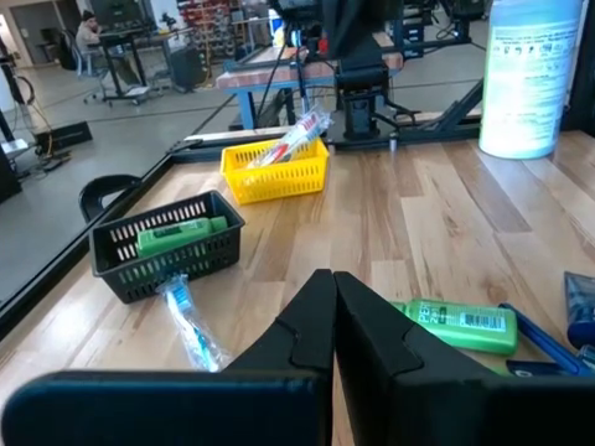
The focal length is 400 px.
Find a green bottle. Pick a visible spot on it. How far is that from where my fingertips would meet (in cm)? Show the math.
Where the fingertips would meet: pixel (332, 296), depth ≈ 11.0 cm
Green bottle: pixel (161, 239), depth ≈ 43.5 cm
Forward = object depth - fingertip depth = 43.5 - 11.0 = 32.5 cm
Right of the fingertips ≈ -15.5 cm
Down from the fingertips ≈ -0.5 cm
Straight-line distance = √(forward² + right² + down²) = √(32.5² + (-15.5)² + (-0.5)²) = 36.0 cm
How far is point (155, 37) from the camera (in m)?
4.82
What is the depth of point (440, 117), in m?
0.70
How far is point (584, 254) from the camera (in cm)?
39.0
